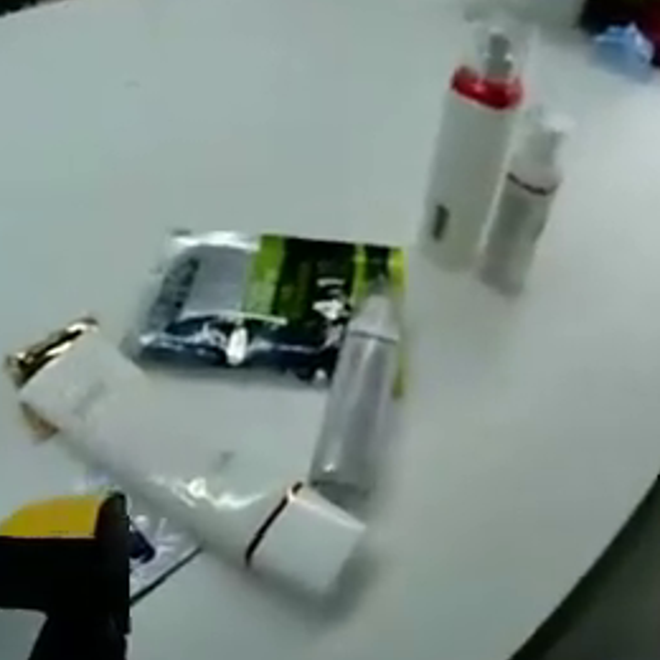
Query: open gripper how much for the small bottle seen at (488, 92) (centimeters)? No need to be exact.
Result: 4
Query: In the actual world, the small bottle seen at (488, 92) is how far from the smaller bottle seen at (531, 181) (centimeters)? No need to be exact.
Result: 6
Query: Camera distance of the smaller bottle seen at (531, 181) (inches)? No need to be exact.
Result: 12
